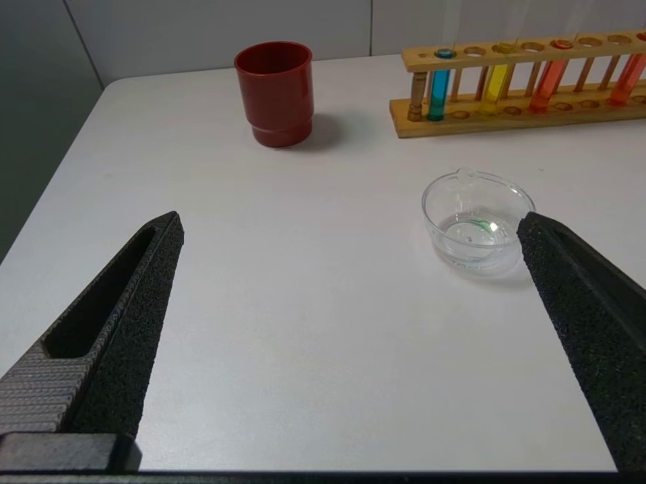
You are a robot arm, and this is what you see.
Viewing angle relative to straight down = 42 degrees
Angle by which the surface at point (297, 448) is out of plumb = 90 degrees
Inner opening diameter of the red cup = 8 cm
